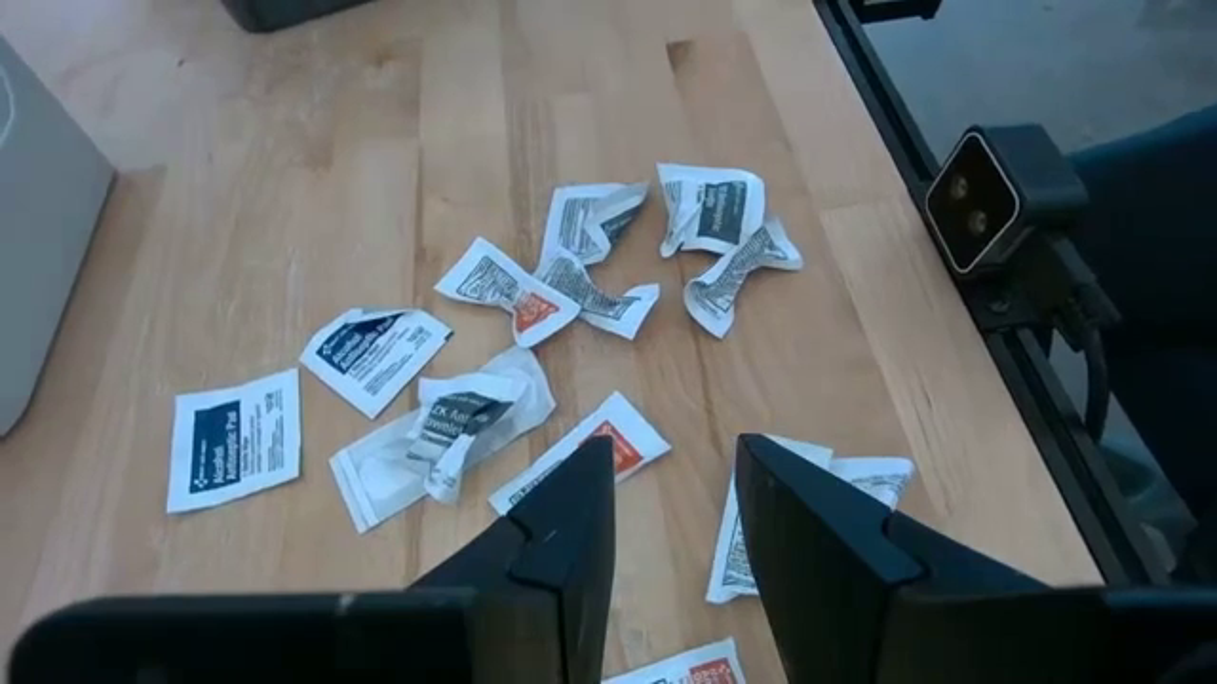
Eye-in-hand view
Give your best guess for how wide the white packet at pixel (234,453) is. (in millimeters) 52 millimetres
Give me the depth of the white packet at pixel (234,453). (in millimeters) 243 millimetres
